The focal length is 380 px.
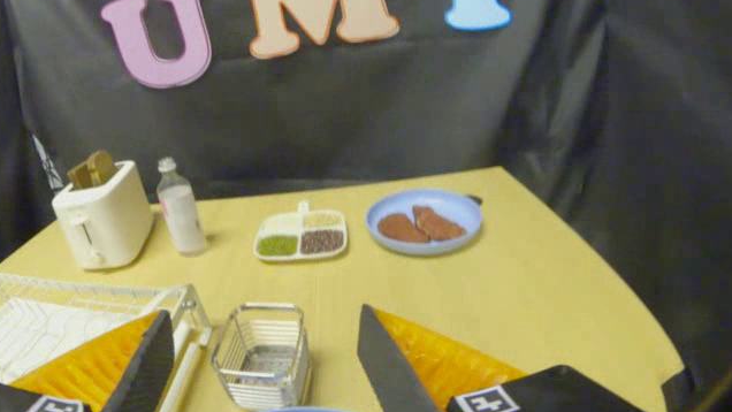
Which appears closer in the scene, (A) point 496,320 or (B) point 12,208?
(A) point 496,320

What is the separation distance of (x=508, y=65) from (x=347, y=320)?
714mm

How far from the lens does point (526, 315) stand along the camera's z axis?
42.6 cm

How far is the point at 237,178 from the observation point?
3.020 feet

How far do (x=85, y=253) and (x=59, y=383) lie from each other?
0.61 metres

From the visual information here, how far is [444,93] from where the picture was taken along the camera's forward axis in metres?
0.83

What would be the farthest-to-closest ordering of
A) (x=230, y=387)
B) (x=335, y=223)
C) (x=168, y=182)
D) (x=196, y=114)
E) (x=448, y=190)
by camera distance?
(x=196, y=114), (x=448, y=190), (x=335, y=223), (x=168, y=182), (x=230, y=387)

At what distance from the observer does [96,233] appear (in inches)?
20.30

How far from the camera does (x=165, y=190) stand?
0.55 metres

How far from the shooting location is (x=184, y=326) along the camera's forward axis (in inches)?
16.28

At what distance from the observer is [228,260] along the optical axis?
23.04 inches

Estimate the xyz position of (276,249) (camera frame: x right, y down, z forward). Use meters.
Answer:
(-0.140, 0.081, 0.591)

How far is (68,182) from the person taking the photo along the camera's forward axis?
34.33 inches

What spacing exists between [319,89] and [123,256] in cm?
58.7

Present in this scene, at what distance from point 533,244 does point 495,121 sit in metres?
0.40

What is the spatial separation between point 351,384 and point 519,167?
731mm

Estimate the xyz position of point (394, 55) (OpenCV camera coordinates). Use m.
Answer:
(0.080, -0.380, 0.790)

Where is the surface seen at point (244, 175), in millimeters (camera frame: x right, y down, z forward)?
(-305, -87, 917)

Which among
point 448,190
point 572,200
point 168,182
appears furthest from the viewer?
point 572,200

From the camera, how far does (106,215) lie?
51.7cm

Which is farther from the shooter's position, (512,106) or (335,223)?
(512,106)

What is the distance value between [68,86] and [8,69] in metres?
0.23

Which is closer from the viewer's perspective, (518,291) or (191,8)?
(518,291)
